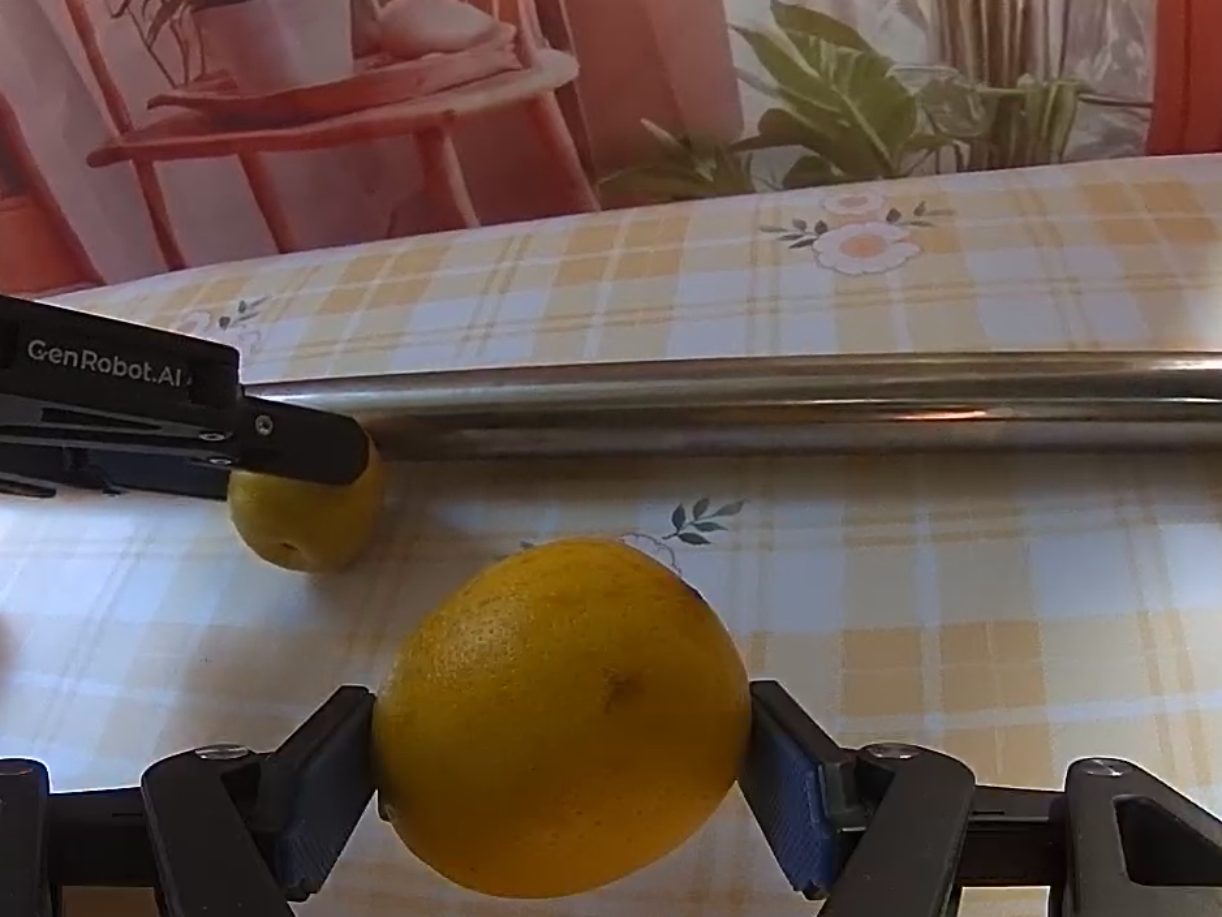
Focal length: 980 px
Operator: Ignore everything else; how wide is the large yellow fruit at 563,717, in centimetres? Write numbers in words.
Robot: five centimetres
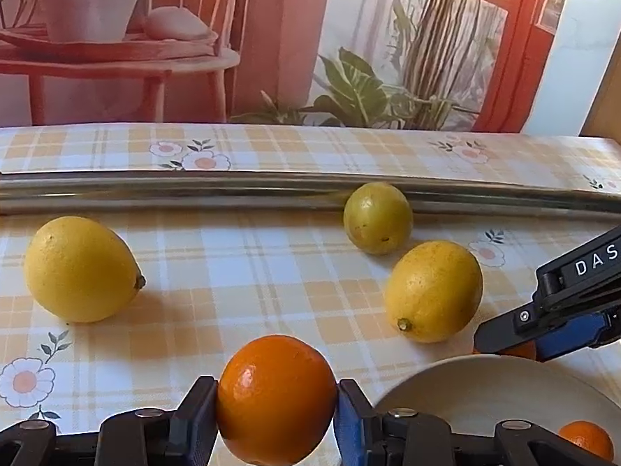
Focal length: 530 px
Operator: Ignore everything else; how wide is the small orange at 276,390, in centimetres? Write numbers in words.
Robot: three centimetres
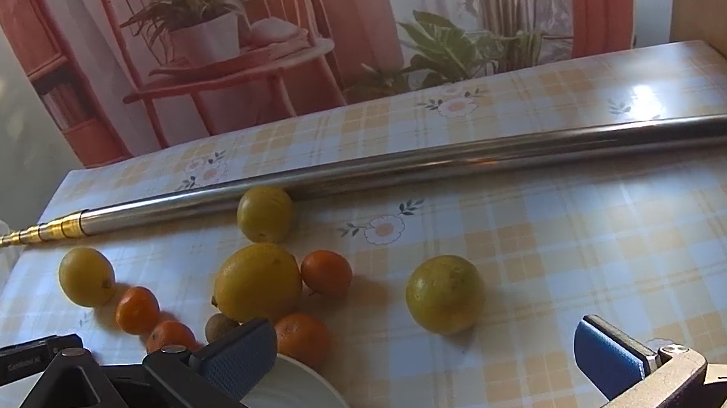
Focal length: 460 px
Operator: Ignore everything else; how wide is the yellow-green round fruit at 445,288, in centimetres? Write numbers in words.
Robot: five centimetres
